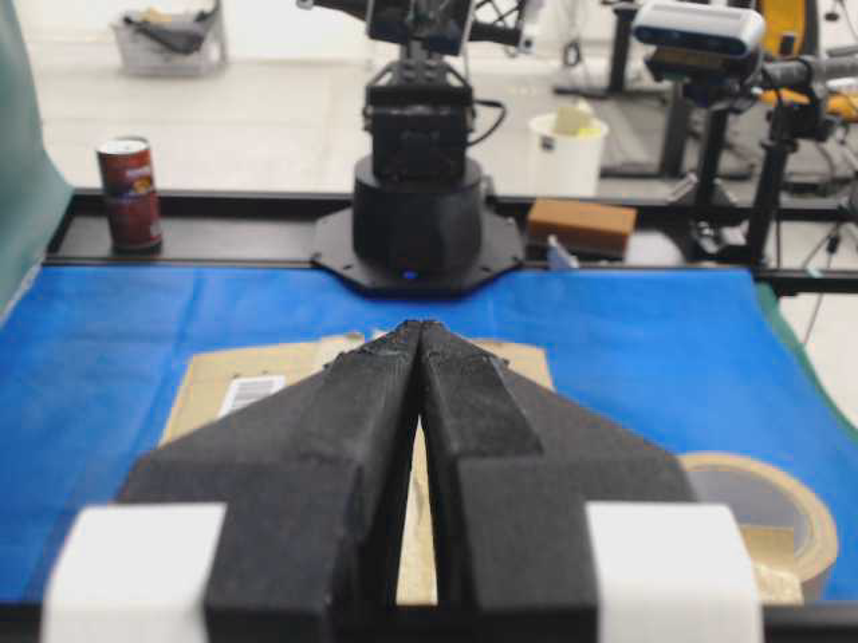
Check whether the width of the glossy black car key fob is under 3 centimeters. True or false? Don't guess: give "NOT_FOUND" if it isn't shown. NOT_FOUND
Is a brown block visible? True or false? True.
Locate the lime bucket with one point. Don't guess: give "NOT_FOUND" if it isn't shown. NOT_FOUND
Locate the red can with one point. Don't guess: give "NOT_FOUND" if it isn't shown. (130, 193)
